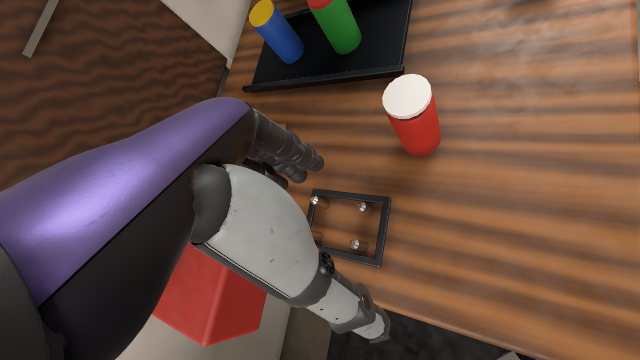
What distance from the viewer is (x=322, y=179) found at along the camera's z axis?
0.536 meters

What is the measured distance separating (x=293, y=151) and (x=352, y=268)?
0.890 feet

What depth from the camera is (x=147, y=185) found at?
0.095 meters

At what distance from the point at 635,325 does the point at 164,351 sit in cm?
103.4

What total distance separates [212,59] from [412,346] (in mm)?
1274

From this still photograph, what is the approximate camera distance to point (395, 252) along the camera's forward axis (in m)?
0.432

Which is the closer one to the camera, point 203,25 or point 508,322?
point 508,322

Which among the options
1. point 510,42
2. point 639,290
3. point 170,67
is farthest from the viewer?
point 170,67

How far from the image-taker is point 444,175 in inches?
16.91

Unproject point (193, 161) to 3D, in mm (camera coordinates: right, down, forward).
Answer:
(-57, -8, 120)

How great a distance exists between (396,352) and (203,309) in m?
0.986

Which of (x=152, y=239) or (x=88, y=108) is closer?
(x=152, y=239)

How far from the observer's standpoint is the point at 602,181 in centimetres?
33.8

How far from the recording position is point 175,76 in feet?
2.219

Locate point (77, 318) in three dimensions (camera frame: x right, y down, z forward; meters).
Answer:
(-0.065, 0.037, 0.071)

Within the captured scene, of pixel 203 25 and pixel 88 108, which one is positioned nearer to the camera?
pixel 88 108

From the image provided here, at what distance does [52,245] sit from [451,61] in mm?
561

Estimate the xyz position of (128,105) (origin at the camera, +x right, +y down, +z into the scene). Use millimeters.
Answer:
(-428, -167, 591)

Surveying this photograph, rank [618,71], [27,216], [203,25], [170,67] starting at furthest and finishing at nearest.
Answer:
[203,25] → [170,67] → [618,71] → [27,216]

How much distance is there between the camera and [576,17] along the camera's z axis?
1.325ft

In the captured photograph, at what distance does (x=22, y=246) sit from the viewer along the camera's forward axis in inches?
2.62

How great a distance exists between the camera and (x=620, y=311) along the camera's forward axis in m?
0.301

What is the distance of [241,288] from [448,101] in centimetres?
48.3
